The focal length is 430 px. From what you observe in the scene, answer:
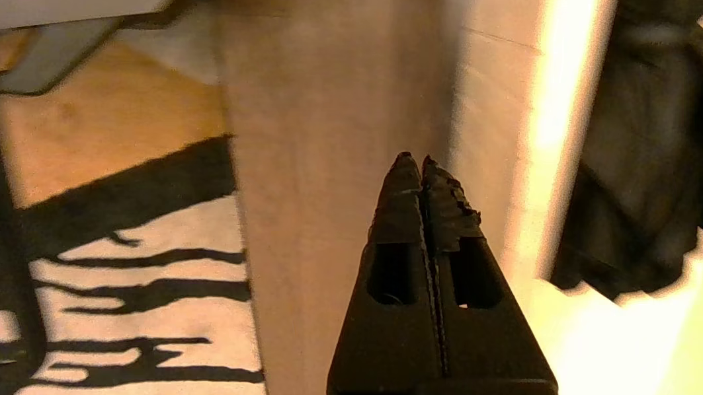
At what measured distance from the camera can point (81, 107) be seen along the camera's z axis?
586 mm

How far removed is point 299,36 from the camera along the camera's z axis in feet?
1.769

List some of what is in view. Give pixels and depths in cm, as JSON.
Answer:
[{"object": "striped rug", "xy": [138, 326], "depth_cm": 73.1}]

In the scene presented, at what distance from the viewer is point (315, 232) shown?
654 mm

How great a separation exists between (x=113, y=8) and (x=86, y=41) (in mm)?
47

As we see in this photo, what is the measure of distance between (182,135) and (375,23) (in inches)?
11.76

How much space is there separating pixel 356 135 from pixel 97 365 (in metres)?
0.615

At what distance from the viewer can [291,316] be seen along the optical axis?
0.721 m

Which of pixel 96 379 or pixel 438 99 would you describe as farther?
pixel 96 379

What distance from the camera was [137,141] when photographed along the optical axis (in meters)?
0.601

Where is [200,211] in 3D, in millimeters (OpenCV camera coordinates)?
(-221, 21, 642)

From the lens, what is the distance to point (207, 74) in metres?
0.562

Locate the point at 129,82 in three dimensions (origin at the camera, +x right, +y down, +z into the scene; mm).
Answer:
(-286, -149, 569)

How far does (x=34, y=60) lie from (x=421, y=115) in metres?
0.410

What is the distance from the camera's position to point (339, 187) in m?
0.623

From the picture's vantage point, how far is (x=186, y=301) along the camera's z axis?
708 mm

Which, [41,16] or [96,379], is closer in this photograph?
[41,16]
